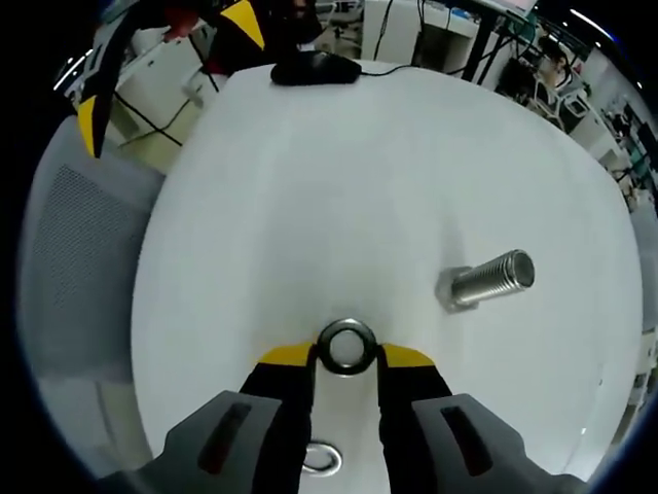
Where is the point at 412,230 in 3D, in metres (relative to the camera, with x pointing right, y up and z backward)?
(0.052, 0.015, -0.141)

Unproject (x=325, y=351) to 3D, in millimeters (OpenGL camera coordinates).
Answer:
(-6, -57, -116)

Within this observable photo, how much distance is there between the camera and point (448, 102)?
0.192 m

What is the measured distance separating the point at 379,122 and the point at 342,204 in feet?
0.320

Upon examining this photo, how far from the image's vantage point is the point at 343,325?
0.395 ft

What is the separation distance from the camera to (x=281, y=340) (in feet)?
0.396

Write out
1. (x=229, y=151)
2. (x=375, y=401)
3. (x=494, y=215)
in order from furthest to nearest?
(x=229, y=151), (x=494, y=215), (x=375, y=401)

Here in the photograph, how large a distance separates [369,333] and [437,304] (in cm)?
4.7

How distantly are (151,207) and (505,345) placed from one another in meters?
0.330

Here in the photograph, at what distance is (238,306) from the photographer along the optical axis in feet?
0.417

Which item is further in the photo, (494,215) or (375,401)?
(494,215)

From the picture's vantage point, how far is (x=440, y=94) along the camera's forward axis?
7.75 inches

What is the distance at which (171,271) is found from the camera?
0.444 ft

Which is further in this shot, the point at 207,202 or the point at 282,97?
the point at 282,97

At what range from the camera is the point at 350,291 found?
0.129 metres

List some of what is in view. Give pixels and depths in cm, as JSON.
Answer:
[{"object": "upright bolt", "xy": [488, 281], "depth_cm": 8.2}, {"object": "washer", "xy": [348, 327], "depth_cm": 12.0}]

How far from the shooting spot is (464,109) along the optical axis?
189 mm

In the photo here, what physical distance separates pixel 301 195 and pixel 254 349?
0.109 metres
